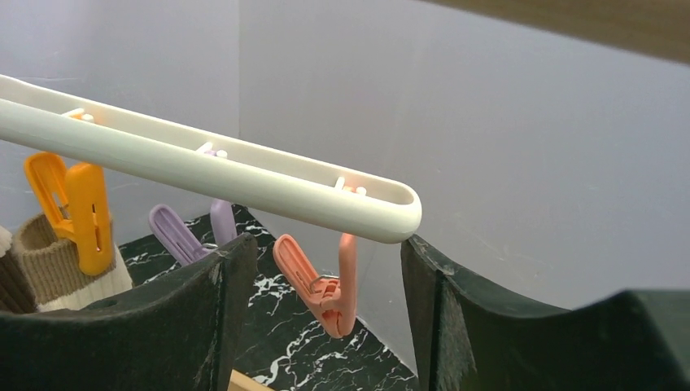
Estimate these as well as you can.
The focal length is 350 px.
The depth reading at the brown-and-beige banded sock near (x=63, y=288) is 16.0 cm.
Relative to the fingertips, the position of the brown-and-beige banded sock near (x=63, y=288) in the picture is lower.
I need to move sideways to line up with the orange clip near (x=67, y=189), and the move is 10.6 cm to the left.
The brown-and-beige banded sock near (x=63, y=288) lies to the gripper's left.
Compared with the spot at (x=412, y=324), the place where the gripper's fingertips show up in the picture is higher.
